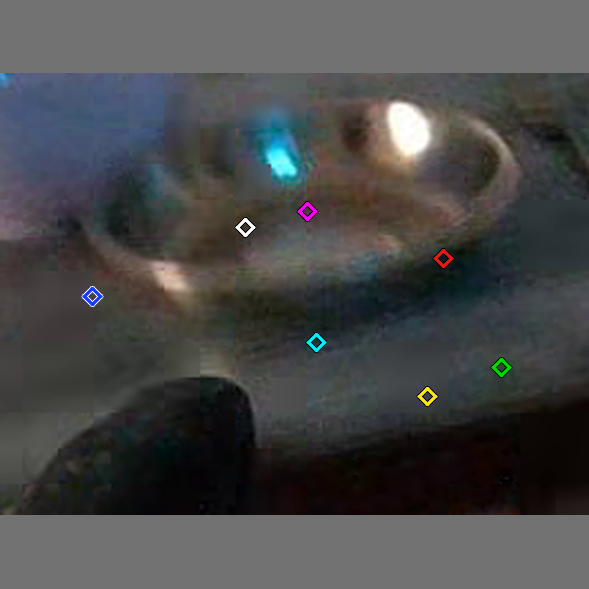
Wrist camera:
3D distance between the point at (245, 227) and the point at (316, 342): 0.07 metres
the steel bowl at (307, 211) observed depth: 0.34 metres
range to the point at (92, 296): 0.32 metres
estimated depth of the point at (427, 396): 0.25 metres
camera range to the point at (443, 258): 0.27 metres
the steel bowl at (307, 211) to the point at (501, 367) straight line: 0.11 metres
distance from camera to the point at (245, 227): 0.33 metres
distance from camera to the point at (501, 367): 0.25 metres
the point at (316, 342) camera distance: 0.27 metres
